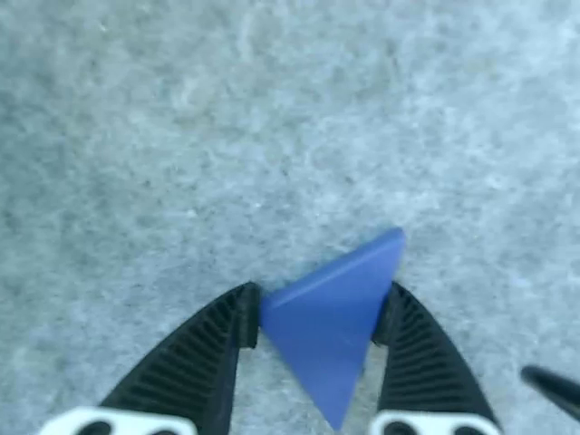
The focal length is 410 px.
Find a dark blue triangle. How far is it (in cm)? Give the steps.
Pixel: (319, 321)
Opposite edges: (269, 295), (371, 330)
Size in the image = √((371 - 269)² + (330 - 295)²) = 108 px
True size ≈ 3.0 cm
Distance from the camera = focal length · true size / size in the image = 410 · 3.0 / 108 = 11.4 cm
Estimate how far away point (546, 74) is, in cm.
9.4
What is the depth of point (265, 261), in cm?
11.6
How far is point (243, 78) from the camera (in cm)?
9.9
